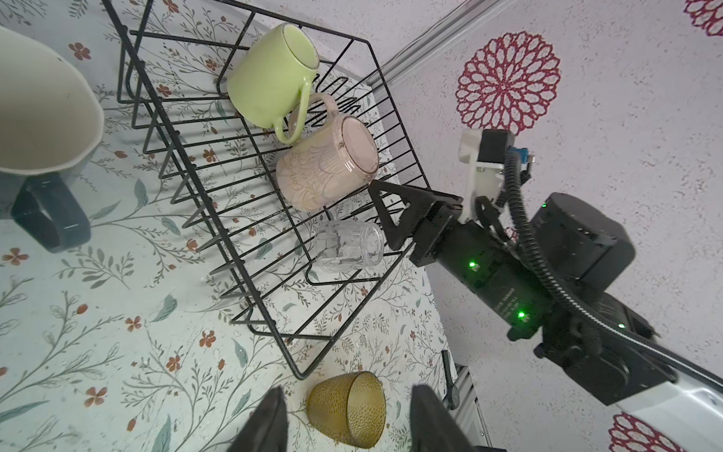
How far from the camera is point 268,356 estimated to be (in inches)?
14.02

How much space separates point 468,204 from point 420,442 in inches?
10.06

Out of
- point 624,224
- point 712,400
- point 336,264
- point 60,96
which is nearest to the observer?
point 60,96

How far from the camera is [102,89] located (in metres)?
0.299

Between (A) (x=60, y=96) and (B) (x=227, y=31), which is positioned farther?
(B) (x=227, y=31)

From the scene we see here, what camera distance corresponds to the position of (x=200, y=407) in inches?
11.24

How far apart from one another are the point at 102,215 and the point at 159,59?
0.197m

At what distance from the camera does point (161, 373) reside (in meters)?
0.269

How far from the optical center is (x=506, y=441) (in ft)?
2.413

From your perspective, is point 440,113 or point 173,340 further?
point 440,113

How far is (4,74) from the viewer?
17.5cm

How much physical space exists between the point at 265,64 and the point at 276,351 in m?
0.319

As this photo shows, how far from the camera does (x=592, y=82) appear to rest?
596mm

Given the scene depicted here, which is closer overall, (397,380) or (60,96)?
(60,96)

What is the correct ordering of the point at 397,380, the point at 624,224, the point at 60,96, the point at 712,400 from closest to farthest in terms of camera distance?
the point at 60,96 → the point at 712,400 → the point at 397,380 → the point at 624,224

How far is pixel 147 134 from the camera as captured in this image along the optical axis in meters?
0.291

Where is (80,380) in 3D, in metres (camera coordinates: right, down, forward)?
(-0.218, 0.112, 0.227)

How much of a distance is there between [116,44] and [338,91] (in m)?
0.405

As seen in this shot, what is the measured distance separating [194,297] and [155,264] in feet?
0.161

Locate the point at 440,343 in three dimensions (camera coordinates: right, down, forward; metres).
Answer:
(0.180, 0.255, 0.702)

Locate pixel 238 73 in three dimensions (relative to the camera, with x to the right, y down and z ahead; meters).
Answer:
(-0.154, -0.177, 0.375)

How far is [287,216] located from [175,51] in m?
0.238

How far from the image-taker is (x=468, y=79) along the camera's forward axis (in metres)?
0.726
